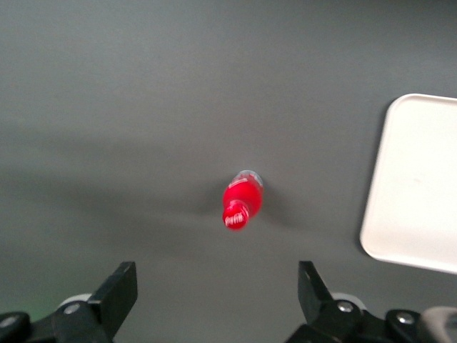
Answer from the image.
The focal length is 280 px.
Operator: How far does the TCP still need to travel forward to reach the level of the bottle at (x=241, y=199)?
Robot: Around 166 mm to go.
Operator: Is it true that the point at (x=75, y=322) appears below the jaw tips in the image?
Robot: Yes.
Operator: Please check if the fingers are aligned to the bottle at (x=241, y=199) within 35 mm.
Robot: yes
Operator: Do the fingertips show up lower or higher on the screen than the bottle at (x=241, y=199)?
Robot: The fingertips are lower in the camera image.
